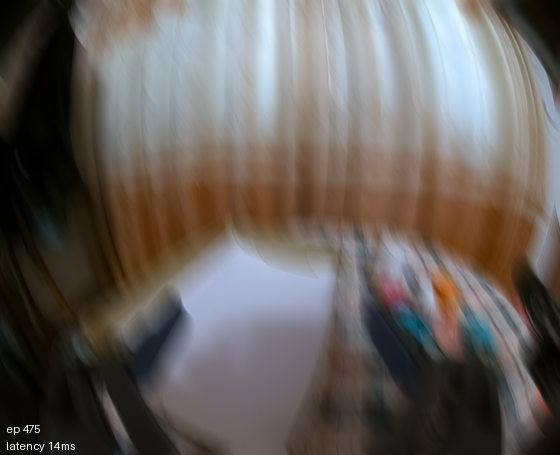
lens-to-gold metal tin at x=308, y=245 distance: 13 inches
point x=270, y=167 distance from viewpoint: 23 inches
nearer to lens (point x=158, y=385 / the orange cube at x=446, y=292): point x=158, y=385
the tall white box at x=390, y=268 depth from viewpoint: 10 inches
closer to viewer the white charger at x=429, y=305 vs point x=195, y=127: the white charger at x=429, y=305
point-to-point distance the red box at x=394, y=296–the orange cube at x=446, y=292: 3 inches
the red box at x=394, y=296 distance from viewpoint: 9 inches
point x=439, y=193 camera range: 16 inches
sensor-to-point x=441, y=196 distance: 16 inches
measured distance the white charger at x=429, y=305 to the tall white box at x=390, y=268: 3 inches
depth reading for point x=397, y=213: 18 inches
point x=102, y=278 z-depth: 37 inches
